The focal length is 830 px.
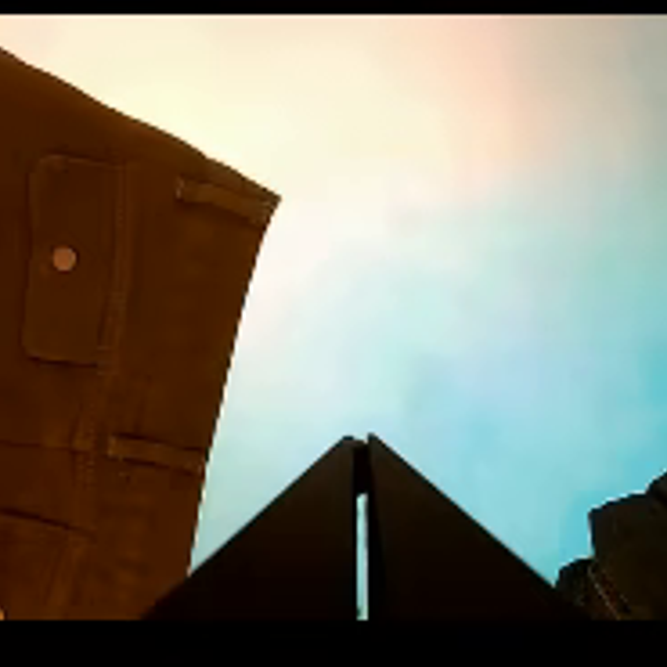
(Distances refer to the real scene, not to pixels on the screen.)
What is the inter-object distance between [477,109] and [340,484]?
0.42 meters

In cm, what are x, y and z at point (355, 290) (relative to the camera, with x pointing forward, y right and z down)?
(50.8, 1.3, -2.6)

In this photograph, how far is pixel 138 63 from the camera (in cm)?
51.3

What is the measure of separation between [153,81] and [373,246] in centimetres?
17.1

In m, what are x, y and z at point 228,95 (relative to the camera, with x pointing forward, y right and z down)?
(0.514, -0.065, -0.147)

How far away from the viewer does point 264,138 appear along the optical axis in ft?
1.68

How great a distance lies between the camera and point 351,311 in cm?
50.7

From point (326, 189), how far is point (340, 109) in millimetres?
50

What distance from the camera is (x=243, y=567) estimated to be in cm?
10.7

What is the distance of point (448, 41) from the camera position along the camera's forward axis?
52.2cm

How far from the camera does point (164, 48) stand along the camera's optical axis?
20.25 inches

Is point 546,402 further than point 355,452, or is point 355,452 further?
point 546,402

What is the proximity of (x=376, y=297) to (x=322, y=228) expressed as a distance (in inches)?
2.11

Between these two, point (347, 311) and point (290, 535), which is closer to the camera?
point (290, 535)

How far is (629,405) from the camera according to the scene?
50.9cm

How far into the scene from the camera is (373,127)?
0.52 meters

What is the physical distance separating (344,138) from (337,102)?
23mm

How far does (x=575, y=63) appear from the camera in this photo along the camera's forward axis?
52.3cm

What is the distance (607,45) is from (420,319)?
0.661 ft

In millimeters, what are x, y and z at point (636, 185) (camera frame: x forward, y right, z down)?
(518, 182, -89)
